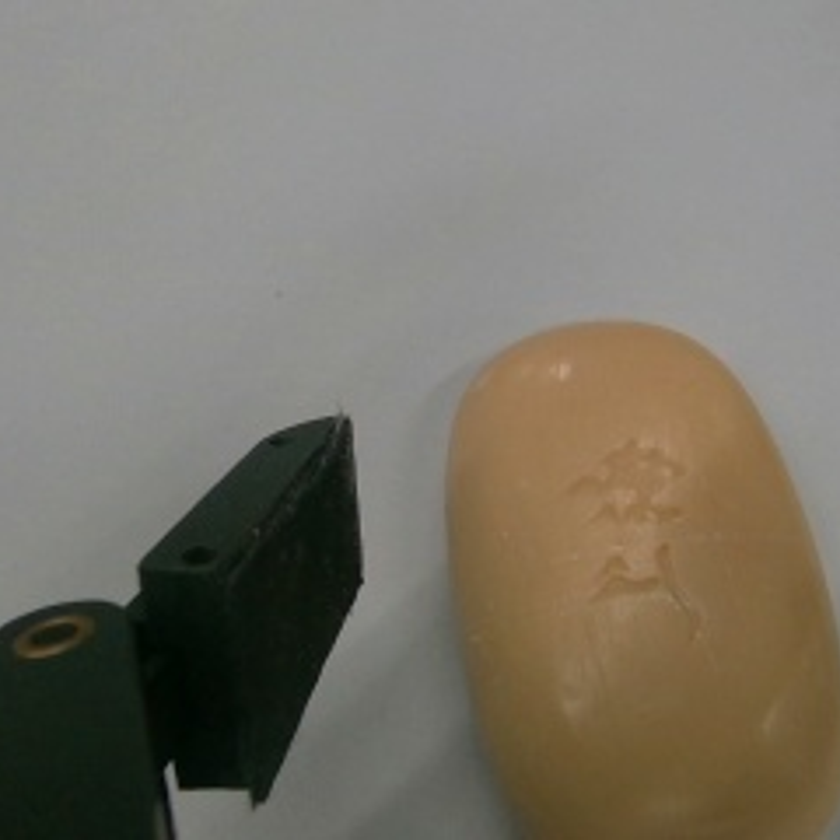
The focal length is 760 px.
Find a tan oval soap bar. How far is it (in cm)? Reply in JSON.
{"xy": [652, 645], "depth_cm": 10.8}
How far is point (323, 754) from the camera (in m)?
0.123
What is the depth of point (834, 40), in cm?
21.3
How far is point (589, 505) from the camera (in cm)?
11.8
